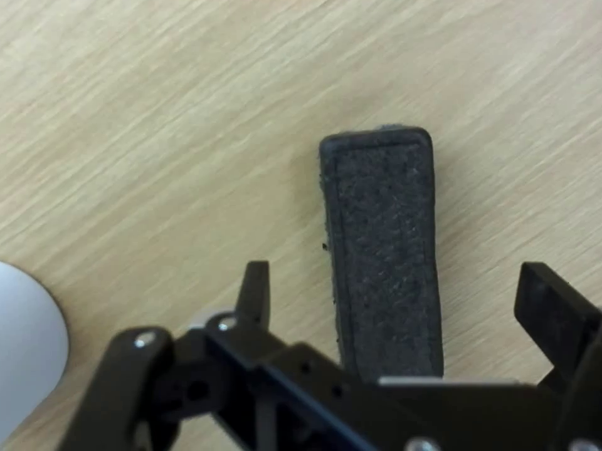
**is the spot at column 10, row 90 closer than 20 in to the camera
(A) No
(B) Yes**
B

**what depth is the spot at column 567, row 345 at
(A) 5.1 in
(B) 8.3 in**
A

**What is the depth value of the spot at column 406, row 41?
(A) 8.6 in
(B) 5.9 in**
A

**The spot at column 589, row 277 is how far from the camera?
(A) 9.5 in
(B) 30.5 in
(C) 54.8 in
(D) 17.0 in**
A

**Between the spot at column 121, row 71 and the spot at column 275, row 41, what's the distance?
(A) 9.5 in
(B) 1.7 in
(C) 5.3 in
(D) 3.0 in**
D

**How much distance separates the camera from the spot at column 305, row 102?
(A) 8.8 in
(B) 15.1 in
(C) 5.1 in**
A

